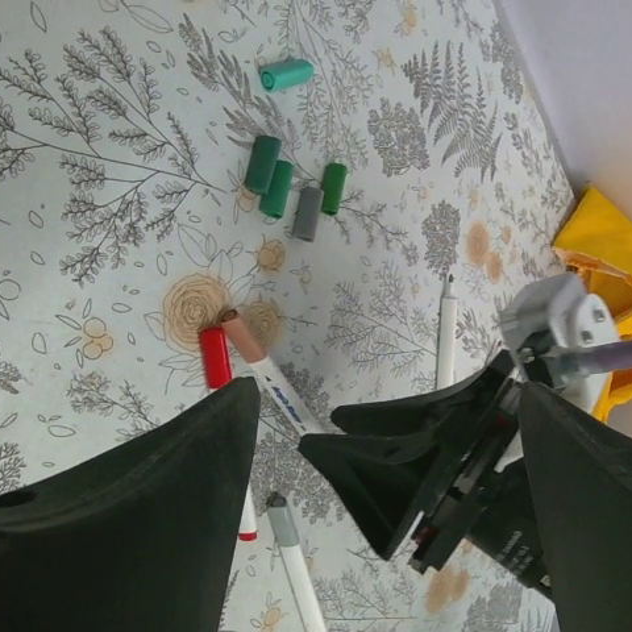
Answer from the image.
- axial distance tip to the grey cap seen at (279, 514) (metres): 0.046
- the grey cap seen at (279, 514) left/right from fingers (metres): 0.070 left
